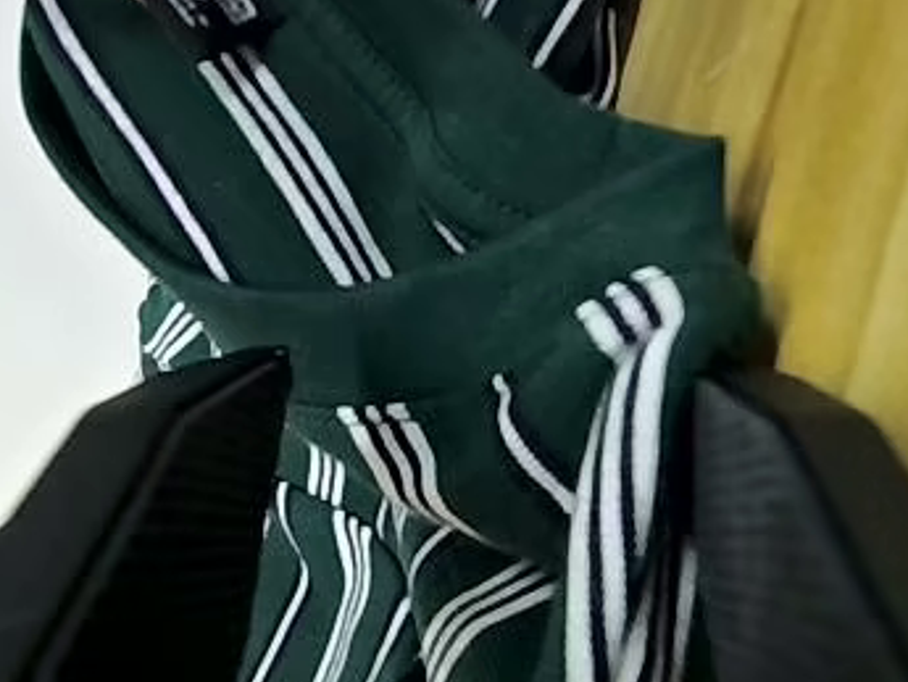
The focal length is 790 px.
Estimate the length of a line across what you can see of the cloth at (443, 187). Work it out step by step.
Real size ≈ 7.8 cm
Edge pixels: (150, 268), (655, 129)
Size in the image = √((655 - 150)² + (268 - 129)²) = 524 px
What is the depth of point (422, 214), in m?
0.119
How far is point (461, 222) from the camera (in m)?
0.115
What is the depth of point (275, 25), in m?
0.120
